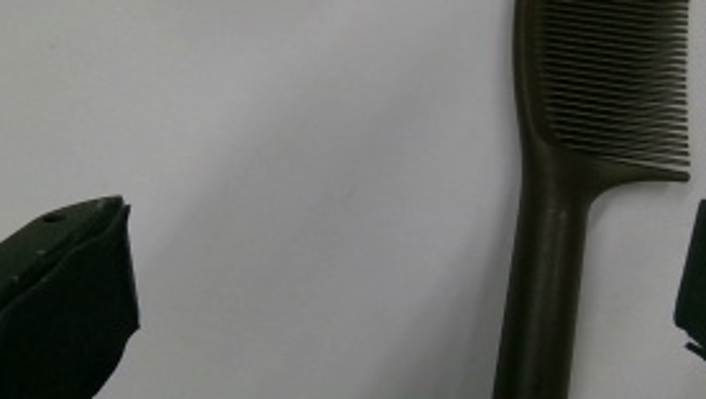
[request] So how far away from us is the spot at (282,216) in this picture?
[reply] 17.7 centimeters
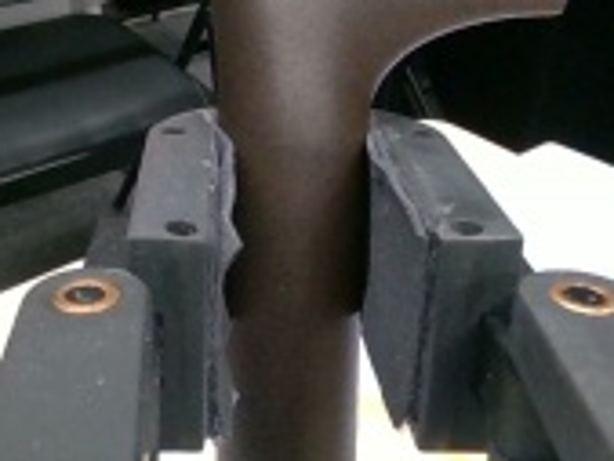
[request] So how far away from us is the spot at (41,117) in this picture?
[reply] 99.5 centimeters
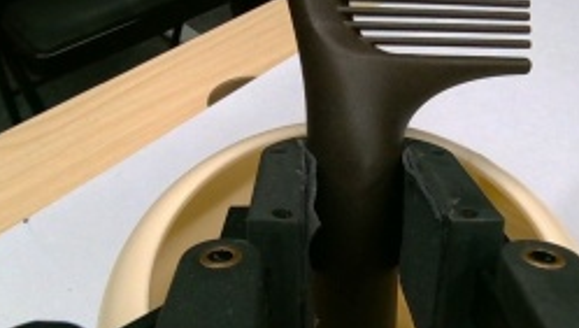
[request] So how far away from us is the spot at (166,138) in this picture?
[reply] 27.5 centimeters
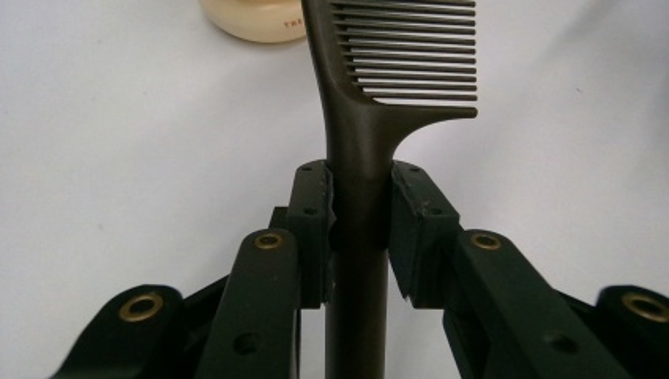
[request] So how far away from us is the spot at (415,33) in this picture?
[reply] 9.8 centimeters
